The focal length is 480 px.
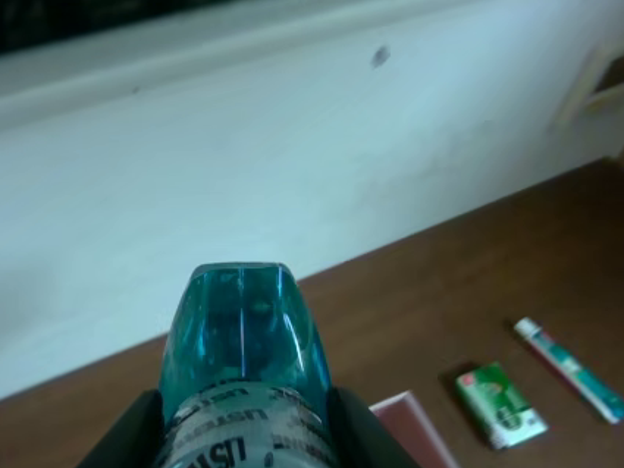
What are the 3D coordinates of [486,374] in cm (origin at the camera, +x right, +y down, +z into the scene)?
(20.5, 16.8, 59.3)

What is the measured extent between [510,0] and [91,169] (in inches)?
17.60

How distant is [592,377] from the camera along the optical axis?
24.16 inches

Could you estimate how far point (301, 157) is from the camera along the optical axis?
52.3 cm

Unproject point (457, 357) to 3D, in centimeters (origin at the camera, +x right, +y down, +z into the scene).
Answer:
(18.4, 15.9, 63.8)

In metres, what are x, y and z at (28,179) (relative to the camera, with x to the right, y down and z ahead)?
(-0.236, -0.046, 0.371)

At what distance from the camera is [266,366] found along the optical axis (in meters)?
0.09

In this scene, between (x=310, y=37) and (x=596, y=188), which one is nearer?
(x=310, y=37)

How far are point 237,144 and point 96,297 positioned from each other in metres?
0.24

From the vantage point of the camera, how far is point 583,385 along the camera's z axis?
0.61 meters

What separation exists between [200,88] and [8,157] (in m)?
0.17

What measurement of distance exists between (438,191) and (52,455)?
61.3 centimetres

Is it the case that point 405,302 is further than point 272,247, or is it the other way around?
point 405,302

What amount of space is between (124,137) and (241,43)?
12.6 centimetres

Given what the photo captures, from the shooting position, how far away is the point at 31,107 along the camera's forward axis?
1.097 feet

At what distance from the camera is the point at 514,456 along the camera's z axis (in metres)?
0.56

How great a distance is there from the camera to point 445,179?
708mm

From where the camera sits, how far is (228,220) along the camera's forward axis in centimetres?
53.7

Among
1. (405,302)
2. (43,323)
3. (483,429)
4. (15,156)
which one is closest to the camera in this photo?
(15,156)

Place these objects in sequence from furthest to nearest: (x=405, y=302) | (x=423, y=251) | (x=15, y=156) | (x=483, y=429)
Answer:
(x=423, y=251), (x=405, y=302), (x=483, y=429), (x=15, y=156)

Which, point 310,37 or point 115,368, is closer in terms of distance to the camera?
point 310,37

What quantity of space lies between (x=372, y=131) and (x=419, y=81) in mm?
70

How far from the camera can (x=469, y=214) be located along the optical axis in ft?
2.66
